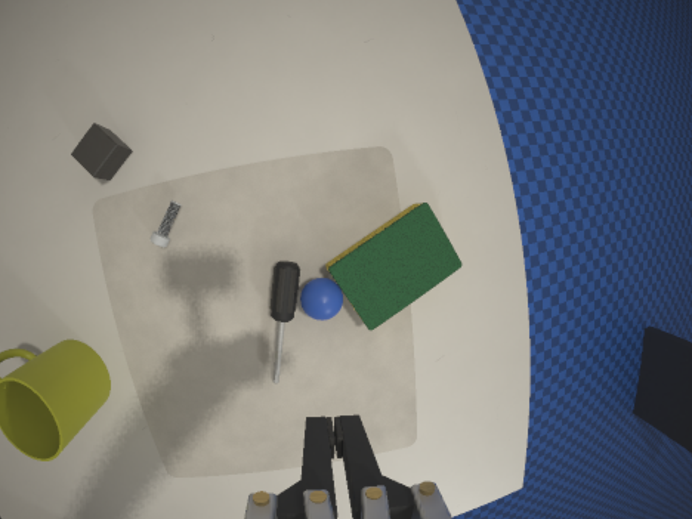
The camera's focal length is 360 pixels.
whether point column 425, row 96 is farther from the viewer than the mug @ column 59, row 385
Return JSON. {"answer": true}
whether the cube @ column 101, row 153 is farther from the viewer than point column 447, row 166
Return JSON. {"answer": false}
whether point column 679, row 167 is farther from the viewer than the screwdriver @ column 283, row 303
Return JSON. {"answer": true}
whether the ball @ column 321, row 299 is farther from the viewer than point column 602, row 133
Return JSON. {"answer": false}
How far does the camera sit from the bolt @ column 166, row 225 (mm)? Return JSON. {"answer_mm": 309}
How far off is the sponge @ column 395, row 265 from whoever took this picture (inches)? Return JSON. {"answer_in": 13.0}
